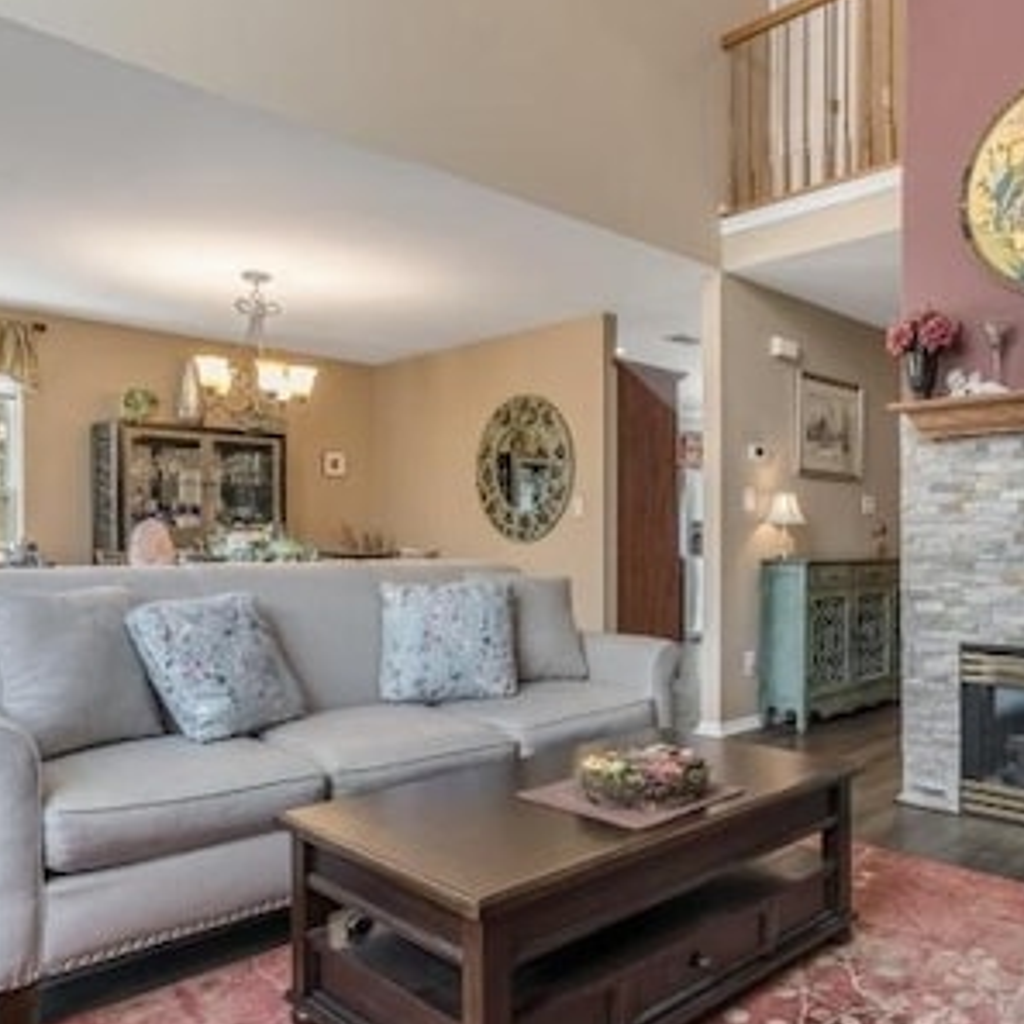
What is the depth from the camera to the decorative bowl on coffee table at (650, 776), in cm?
208.4
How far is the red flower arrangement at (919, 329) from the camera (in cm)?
370.7
